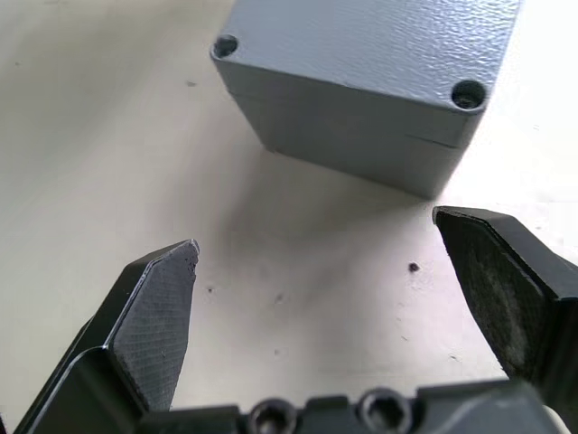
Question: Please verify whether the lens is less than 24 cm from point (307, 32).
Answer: Yes.

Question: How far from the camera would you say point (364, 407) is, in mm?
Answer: Somewhere near 57 mm.

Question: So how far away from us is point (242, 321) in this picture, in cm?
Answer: Looks like 14 cm.

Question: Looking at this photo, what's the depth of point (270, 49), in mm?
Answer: 102 mm, roughly.

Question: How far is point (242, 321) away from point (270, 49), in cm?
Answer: ~10 cm

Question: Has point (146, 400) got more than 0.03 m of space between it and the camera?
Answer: Yes.

